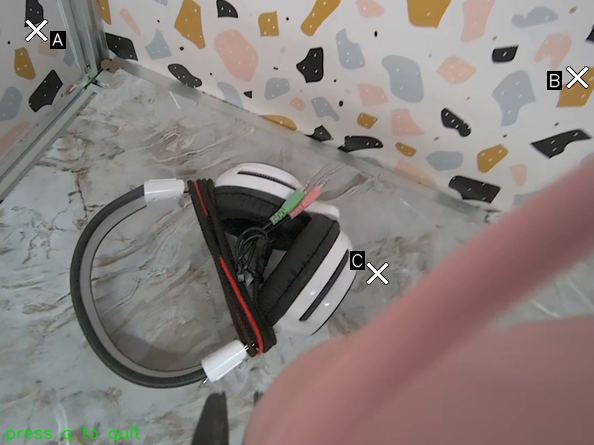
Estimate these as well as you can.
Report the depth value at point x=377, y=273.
15.8 in

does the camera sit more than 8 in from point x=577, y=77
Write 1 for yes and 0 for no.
1

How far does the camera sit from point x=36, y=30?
14.7 in

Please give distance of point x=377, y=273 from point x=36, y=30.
18.2 in

